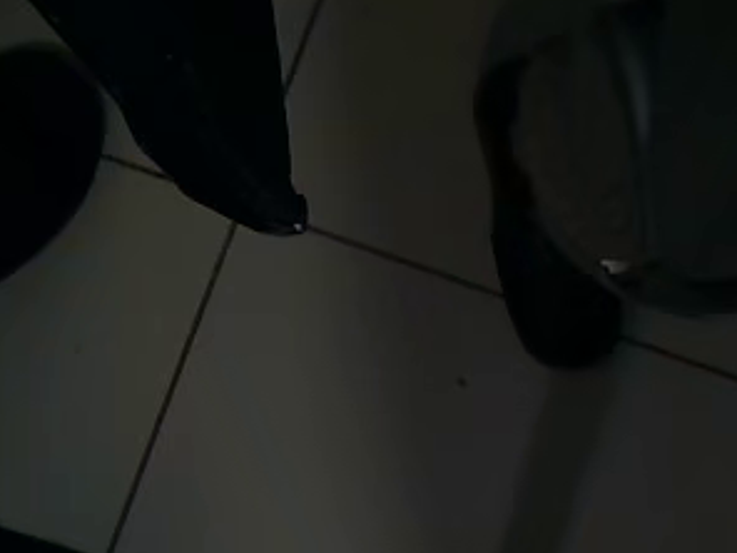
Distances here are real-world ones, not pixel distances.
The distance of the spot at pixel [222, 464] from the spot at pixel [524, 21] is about 0.329m.
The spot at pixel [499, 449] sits 0.594m from the camera.
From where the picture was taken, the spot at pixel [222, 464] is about 0.607m away.
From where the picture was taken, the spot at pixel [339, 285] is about 0.612m away.
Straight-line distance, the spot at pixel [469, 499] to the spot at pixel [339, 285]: 0.153m.
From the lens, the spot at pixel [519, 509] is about 0.589m away.
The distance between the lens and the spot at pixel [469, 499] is 0.592m.
